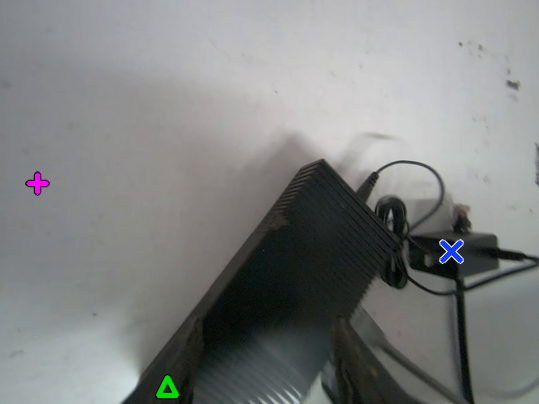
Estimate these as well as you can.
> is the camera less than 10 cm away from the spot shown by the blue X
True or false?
false
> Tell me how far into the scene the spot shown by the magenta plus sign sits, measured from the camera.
10.1 cm
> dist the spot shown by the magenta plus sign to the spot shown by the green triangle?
10.3 cm
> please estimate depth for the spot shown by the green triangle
6.4 cm
